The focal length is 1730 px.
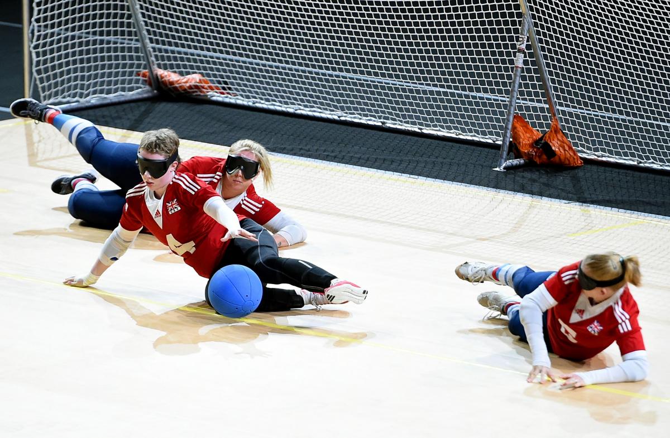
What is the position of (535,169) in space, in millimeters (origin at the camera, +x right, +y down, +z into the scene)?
(1822, -447, 15711)

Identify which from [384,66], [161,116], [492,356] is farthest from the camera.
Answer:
[384,66]

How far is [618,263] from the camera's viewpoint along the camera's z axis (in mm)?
6863

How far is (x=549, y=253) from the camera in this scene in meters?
11.3

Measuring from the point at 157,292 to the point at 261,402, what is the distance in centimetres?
252

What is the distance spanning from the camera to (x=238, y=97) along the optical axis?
19.3m

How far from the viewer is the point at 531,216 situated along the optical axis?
1307 centimetres

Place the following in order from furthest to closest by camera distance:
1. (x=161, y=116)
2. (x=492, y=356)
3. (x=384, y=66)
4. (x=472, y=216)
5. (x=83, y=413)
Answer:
1. (x=384, y=66)
2. (x=161, y=116)
3. (x=472, y=216)
4. (x=492, y=356)
5. (x=83, y=413)

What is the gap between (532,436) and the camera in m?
6.42

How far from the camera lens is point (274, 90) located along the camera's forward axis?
20.5 m

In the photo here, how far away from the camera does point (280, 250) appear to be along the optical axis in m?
10.9

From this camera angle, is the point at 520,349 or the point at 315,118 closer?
the point at 520,349

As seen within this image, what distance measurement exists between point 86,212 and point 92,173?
61.1 inches

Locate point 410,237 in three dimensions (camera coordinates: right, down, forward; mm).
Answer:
(513, 125, 11695)

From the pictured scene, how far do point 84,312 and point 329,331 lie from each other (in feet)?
3.92

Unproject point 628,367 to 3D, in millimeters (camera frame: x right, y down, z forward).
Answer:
(1244, 629, 7316)

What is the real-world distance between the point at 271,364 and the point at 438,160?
8.72 metres

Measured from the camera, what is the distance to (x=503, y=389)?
723 cm

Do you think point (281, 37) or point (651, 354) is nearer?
point (651, 354)

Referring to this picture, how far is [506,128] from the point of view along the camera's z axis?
15594 mm

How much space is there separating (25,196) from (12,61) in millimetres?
10349

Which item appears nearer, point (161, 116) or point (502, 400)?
point (502, 400)

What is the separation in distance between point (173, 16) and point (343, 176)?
12192 mm
